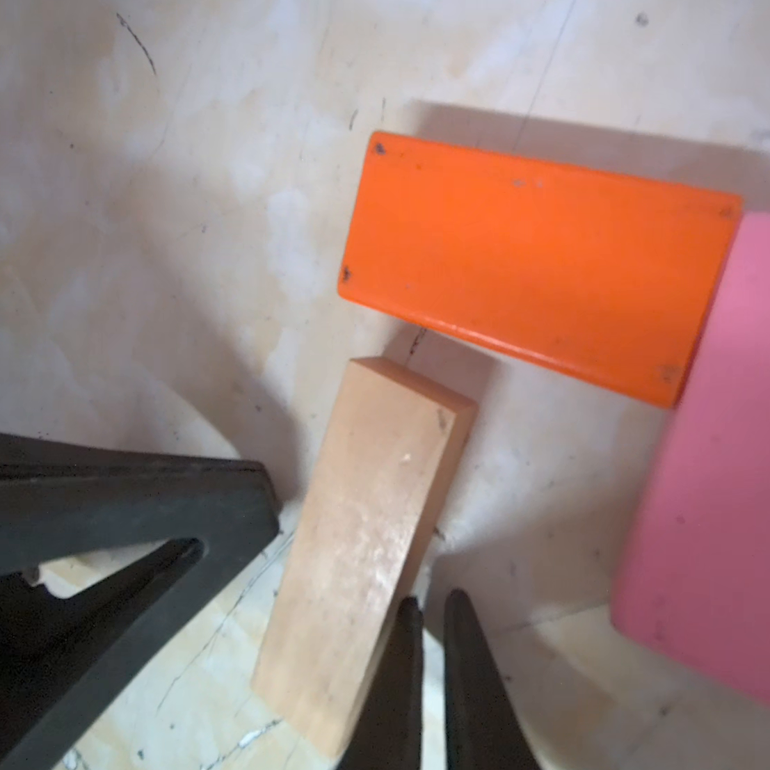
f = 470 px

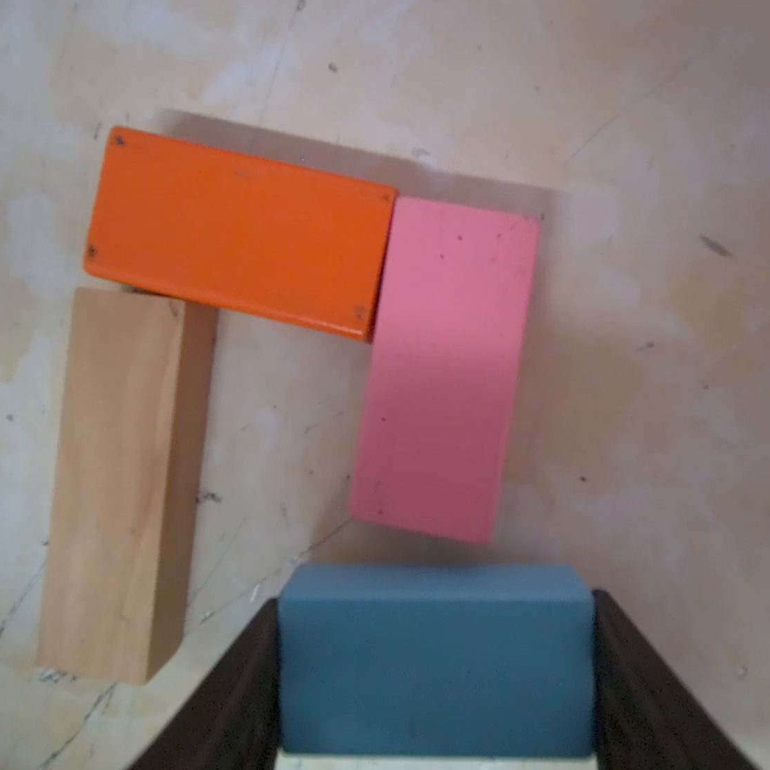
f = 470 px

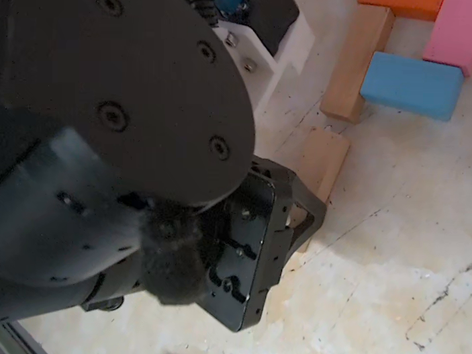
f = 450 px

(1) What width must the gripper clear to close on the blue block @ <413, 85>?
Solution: 3.1 centimetres
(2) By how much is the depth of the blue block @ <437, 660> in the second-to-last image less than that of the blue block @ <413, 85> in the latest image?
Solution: 19.6 centimetres
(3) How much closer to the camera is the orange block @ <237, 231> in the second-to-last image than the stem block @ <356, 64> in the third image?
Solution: 21.0 centimetres
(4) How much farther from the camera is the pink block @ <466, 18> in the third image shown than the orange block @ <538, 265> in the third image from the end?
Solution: 19.9 centimetres
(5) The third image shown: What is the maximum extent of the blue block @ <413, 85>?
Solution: 5.8 centimetres
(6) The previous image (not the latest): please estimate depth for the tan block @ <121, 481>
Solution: 9.7 centimetres
